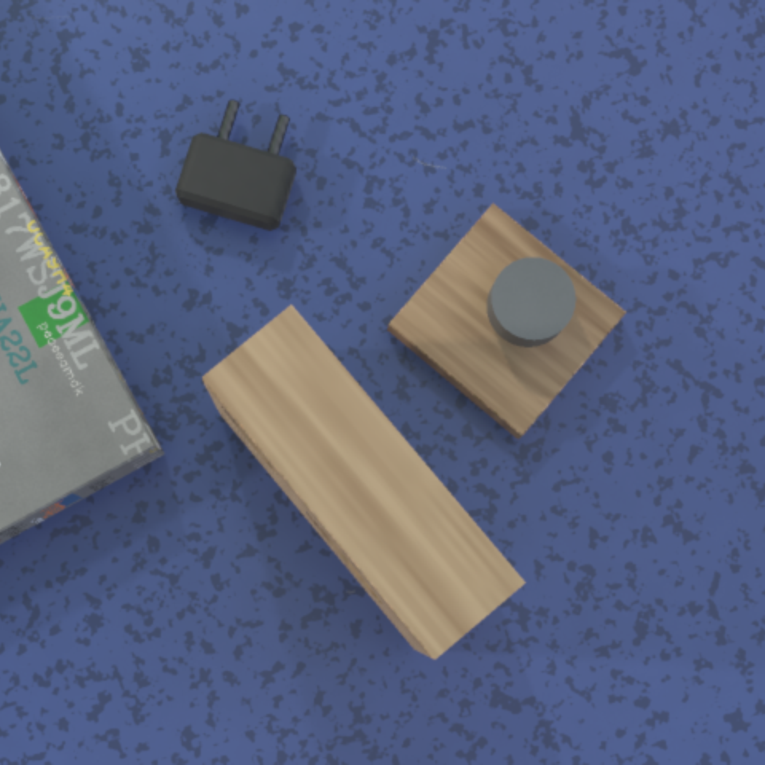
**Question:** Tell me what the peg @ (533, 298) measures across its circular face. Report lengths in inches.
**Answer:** 1.1

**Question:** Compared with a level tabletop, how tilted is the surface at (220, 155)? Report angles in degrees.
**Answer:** 0

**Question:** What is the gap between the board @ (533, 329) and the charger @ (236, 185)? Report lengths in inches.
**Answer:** 2.1

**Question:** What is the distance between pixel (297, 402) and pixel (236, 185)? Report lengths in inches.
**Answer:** 4.5

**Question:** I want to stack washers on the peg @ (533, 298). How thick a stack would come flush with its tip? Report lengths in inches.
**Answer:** 0.6

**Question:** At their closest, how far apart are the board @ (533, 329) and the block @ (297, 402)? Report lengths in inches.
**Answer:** 1.2

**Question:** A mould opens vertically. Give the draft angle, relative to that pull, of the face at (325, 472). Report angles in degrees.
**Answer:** 90

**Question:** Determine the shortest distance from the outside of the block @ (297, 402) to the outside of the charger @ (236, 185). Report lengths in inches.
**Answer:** 1.7

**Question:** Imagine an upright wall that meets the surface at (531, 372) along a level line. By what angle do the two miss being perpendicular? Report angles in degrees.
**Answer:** 0

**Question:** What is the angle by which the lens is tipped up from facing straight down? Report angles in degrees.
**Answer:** 9

